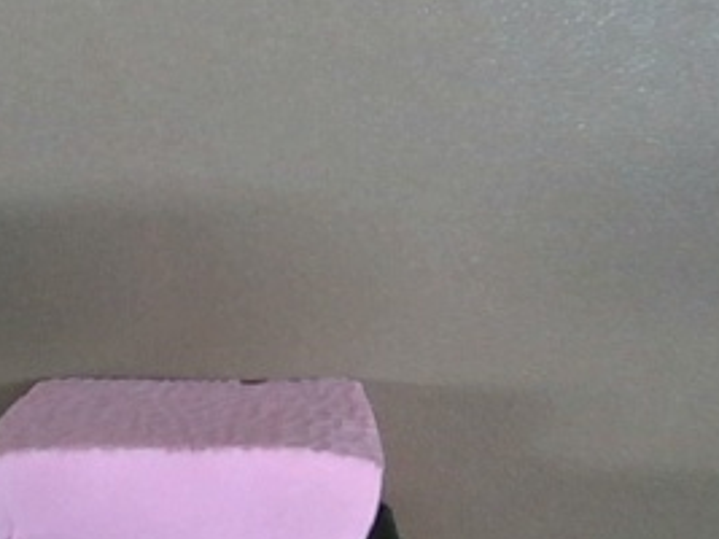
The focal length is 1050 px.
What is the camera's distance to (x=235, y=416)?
0.15 m

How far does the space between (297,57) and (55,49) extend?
0.146ft

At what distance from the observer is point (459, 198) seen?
0.19 meters

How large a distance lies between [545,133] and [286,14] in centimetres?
5.1

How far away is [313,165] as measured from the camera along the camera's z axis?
0.622 feet

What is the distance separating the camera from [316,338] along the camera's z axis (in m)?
0.19

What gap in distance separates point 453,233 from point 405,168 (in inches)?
0.58

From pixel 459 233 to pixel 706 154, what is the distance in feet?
0.15

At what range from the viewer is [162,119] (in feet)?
0.61

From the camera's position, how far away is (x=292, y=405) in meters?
0.17

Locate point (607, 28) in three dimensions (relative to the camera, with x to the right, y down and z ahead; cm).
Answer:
(4.4, -4.3, 18.9)

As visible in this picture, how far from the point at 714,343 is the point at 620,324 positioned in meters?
0.02

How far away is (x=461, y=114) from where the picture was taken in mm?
189

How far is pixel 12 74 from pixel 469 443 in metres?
0.11

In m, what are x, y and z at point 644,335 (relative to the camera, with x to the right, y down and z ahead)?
(0.051, 0.012, 0.197)

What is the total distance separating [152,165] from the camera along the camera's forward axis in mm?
188

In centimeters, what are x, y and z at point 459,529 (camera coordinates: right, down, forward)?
(1.8, 4.8, 20.1)

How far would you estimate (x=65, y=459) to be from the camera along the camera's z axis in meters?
0.13
